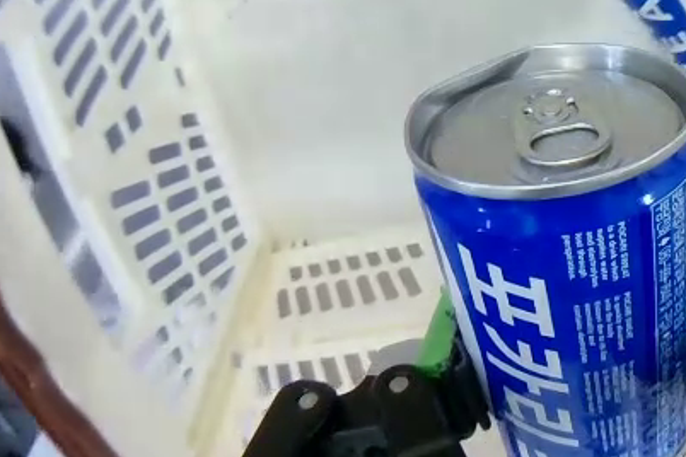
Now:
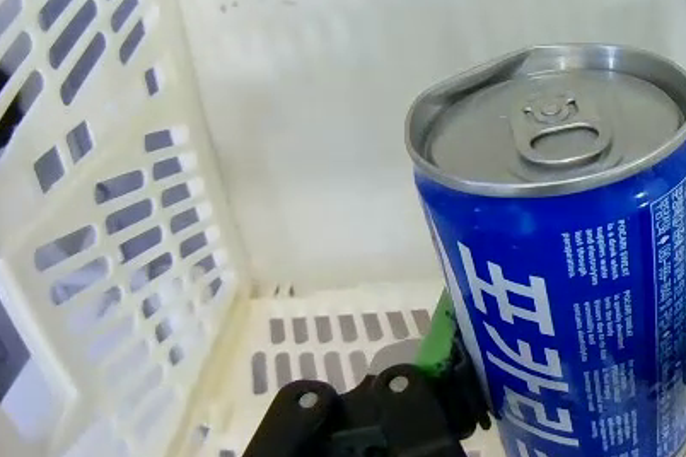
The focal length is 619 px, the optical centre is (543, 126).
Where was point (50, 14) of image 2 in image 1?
[107, 26]
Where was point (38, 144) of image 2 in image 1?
[106, 120]
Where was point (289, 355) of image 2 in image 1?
[307, 287]
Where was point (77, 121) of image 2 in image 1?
[131, 104]
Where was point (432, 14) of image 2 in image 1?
[394, 2]
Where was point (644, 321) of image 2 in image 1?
on the gripper
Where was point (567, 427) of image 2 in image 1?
moved
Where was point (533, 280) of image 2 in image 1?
moved
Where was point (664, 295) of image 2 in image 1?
on the gripper
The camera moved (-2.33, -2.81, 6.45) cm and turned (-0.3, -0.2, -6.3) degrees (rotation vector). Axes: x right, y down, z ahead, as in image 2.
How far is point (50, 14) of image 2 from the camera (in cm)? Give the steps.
Same point in image 1: (107, 26)
Lens distortion: too large to triangulate
Estimated depth ≈ 14.0 cm
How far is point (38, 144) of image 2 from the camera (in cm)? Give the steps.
Same point in image 1: (106, 120)
Lens distortion: too large to triangulate
Estimated depth ≈ 13.4 cm
